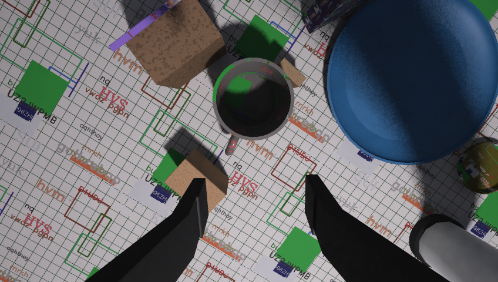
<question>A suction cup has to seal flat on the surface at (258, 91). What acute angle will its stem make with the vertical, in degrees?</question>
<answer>0</answer>
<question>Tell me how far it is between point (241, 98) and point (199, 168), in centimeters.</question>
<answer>13.0</answer>
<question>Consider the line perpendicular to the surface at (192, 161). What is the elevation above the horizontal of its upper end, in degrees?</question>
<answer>1</answer>
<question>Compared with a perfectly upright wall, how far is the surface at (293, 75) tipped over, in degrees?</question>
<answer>89</answer>
